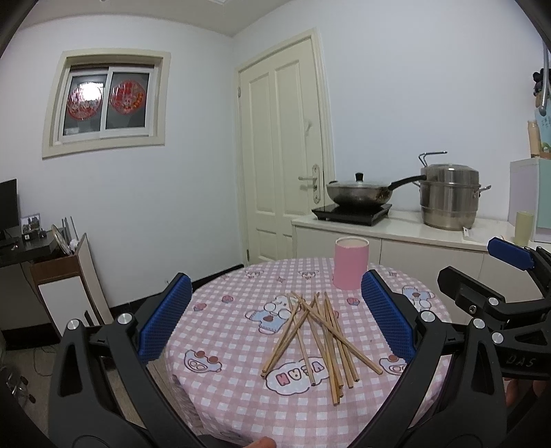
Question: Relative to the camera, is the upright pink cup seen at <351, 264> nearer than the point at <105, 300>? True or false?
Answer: True.

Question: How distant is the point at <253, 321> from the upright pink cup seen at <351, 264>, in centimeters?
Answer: 23.5

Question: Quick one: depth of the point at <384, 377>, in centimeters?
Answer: 19.4

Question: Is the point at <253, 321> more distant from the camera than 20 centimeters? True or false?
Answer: True.

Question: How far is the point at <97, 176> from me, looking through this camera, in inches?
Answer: 42.1

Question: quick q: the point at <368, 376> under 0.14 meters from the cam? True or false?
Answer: False.

